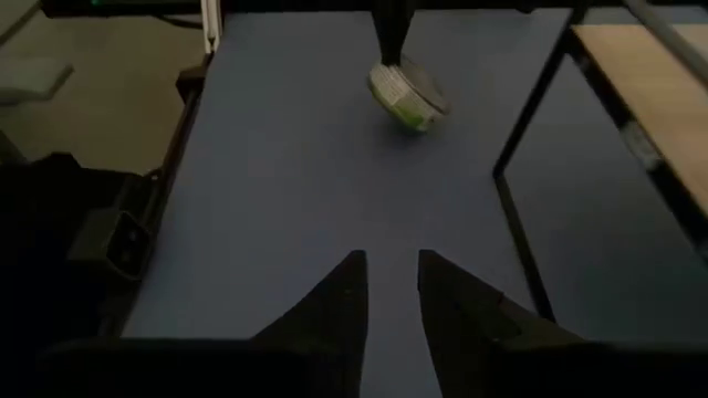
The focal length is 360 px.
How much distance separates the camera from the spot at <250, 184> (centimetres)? 34.2 cm
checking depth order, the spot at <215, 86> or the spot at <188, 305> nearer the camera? the spot at <188, 305>
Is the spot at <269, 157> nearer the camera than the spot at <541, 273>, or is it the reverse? the spot at <541, 273>
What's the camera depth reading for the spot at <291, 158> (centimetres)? 36.1 cm
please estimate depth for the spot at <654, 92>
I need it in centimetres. 19.3 cm
